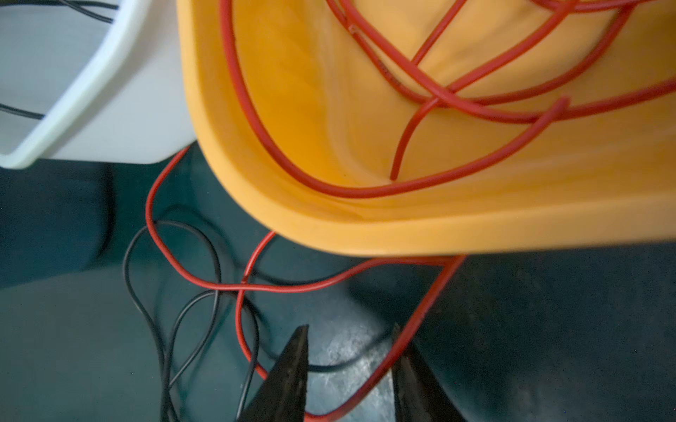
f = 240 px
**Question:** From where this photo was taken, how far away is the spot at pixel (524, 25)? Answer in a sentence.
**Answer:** In camera coordinates, the spot at pixel (524, 25) has a depth of 89 millimeters.

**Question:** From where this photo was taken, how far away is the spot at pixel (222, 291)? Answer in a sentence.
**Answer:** In camera coordinates, the spot at pixel (222, 291) has a depth of 142 millimeters.

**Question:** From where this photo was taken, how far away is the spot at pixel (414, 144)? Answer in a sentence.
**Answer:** In camera coordinates, the spot at pixel (414, 144) has a depth of 101 millimeters.

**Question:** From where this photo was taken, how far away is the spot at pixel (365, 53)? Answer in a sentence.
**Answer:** In camera coordinates, the spot at pixel (365, 53) has a depth of 110 millimeters.

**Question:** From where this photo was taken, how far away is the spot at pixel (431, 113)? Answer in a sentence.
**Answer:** In camera coordinates, the spot at pixel (431, 113) has a depth of 100 millimeters.

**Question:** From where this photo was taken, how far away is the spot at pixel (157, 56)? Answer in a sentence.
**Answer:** In camera coordinates, the spot at pixel (157, 56) has a depth of 82 millimeters.

